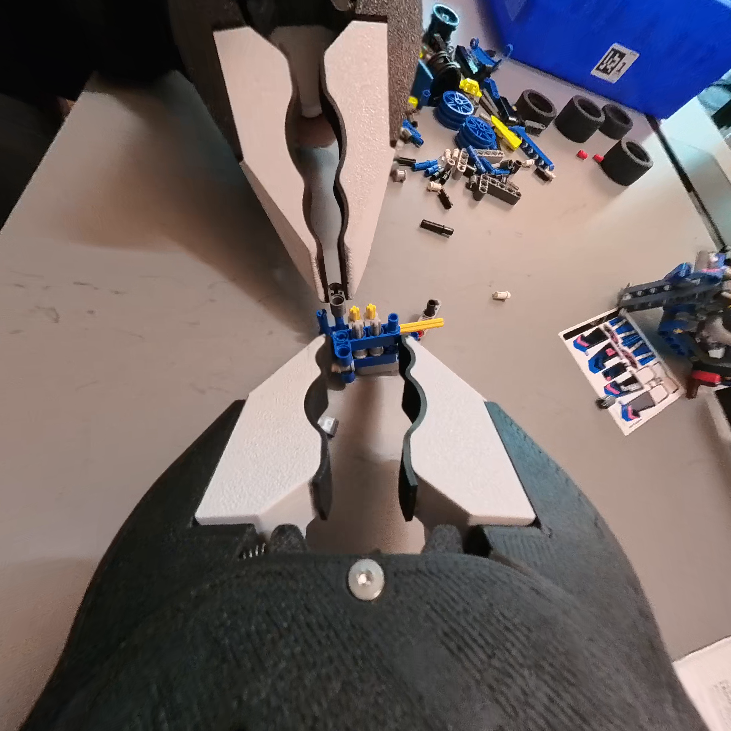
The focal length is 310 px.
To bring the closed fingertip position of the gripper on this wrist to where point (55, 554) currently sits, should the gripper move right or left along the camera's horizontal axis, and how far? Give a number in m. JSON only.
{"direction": "left", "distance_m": 0.111}

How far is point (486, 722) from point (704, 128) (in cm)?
78.5

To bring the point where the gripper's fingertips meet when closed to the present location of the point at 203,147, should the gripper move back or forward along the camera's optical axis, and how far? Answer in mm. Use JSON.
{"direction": "forward", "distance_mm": 41}

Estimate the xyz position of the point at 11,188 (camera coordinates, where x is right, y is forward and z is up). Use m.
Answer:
(-0.181, 0.157, 0.090)

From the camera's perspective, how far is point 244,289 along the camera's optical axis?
167 millimetres

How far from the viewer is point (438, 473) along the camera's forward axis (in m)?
0.071

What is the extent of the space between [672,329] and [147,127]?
14.86 inches

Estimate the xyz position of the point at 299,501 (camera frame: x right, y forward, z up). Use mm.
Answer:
(-15, 69, -31)

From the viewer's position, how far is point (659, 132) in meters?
0.423

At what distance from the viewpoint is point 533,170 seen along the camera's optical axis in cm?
29.4

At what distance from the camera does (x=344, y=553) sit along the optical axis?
0.135 meters

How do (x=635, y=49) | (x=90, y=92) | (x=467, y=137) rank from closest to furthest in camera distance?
(x=90, y=92) < (x=467, y=137) < (x=635, y=49)

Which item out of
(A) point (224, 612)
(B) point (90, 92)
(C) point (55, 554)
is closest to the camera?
(A) point (224, 612)

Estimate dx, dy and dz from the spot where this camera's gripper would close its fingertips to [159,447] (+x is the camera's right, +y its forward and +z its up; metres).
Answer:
(-0.087, -0.023, -0.049)

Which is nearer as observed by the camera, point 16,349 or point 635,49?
point 16,349

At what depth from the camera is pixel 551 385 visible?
0.201 meters

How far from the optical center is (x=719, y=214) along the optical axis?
0.372 meters

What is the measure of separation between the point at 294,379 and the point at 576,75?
0.549 metres

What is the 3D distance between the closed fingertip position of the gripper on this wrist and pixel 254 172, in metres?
0.082

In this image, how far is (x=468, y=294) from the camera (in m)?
0.212

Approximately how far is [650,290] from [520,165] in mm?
151

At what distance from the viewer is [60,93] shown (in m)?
0.190

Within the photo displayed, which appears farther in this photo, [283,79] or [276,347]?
[276,347]

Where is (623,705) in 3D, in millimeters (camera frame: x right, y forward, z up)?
(32, 38, -42)

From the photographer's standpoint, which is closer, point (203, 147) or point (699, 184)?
point (203, 147)

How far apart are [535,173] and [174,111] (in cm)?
30.1

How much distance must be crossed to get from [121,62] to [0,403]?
205mm
